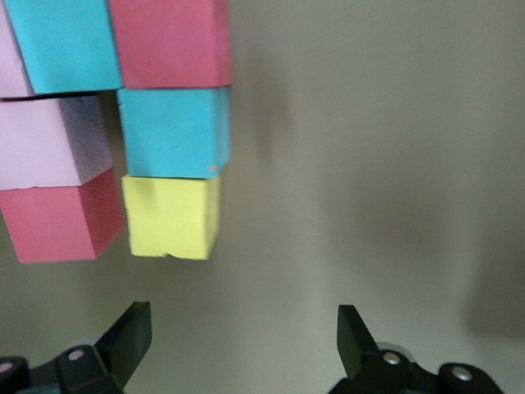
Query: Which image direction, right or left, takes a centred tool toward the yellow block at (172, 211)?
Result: left
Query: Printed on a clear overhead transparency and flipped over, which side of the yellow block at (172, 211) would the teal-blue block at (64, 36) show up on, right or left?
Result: right
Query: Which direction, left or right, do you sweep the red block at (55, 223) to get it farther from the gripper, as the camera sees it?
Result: left
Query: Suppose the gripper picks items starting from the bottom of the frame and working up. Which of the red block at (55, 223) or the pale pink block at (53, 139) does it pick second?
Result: the pale pink block
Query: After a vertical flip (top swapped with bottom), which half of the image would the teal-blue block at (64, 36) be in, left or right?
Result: left
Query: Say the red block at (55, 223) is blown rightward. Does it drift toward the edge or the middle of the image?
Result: the middle
